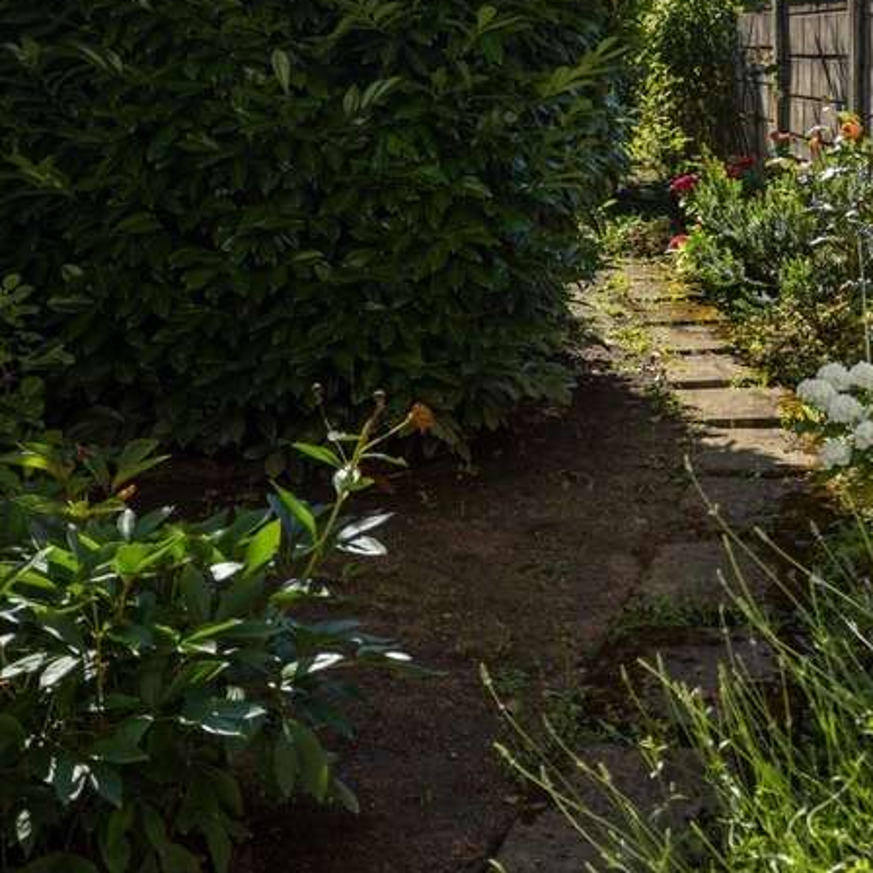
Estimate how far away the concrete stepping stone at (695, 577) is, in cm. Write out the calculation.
Opposite edges: (640, 584), (767, 583)
Physical size ≈ 34.7 cm
Apparent size = √((767 - 640)² + (584 - 583)²) = 127 px
Focal length ≈ 1760 px
Distance from the camera = focal length × physical size / apparent size = 1760 × 34.7 / 127 = 480.9 cm
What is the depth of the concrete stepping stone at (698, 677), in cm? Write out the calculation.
Opposite edges: (637, 683), (774, 655)
Physical size ≈ 32.6 cm
Apparent size = √((774 - 637)² + (683 - 655)²) = 140 px
Distance from the camera = focal length × physical size / apparent size = 1760 × 32.6 / 140 = 409.8 cm
